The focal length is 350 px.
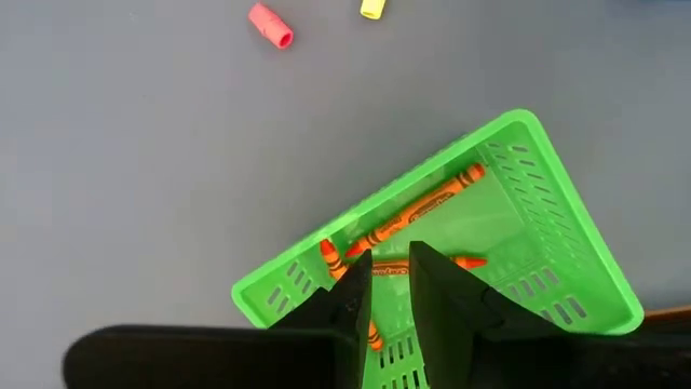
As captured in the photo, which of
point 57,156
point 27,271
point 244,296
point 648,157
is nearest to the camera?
point 244,296

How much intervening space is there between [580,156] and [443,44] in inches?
3.79

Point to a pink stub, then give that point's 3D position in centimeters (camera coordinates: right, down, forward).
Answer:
(270, 25), at (-3.8, -8.4, 17.0)

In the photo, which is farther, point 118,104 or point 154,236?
point 154,236

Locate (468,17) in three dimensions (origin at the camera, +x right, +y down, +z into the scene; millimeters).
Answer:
(59, -89, 171)

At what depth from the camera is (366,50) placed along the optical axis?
0.18m

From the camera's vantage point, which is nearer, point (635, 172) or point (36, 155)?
point (635, 172)

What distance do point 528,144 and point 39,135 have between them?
0.27 m

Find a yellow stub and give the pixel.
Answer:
[371,8]

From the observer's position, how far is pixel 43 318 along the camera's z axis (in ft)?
0.84

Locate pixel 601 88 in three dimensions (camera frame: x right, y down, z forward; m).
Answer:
(0.129, -0.056, 0.177)

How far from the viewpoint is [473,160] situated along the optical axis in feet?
0.62

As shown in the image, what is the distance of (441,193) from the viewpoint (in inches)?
7.39

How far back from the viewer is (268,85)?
0.19 meters

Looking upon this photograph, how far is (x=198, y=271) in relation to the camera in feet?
0.76

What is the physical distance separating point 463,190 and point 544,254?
0.06 meters

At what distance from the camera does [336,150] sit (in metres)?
0.20

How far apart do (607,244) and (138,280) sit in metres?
0.30

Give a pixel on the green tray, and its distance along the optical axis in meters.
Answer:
(540, 205), 0.166 meters

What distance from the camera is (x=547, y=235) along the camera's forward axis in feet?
0.59
